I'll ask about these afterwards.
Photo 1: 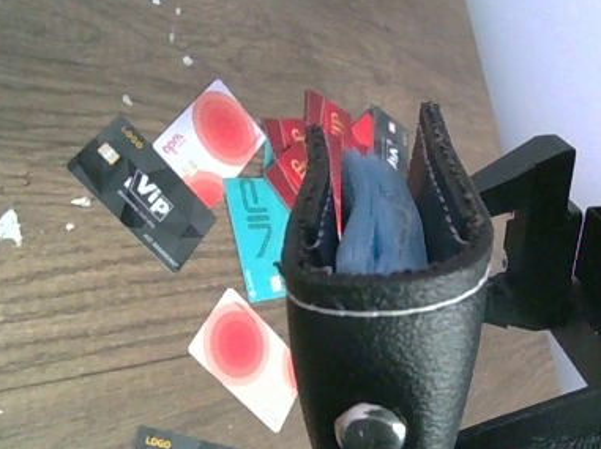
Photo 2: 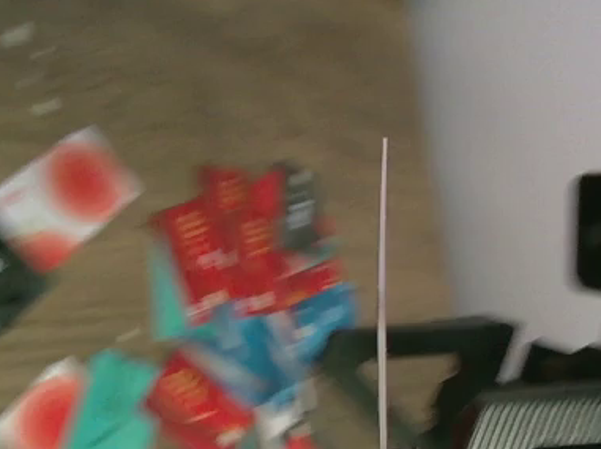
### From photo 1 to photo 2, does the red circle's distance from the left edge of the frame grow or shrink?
shrink

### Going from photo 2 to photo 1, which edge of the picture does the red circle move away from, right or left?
left

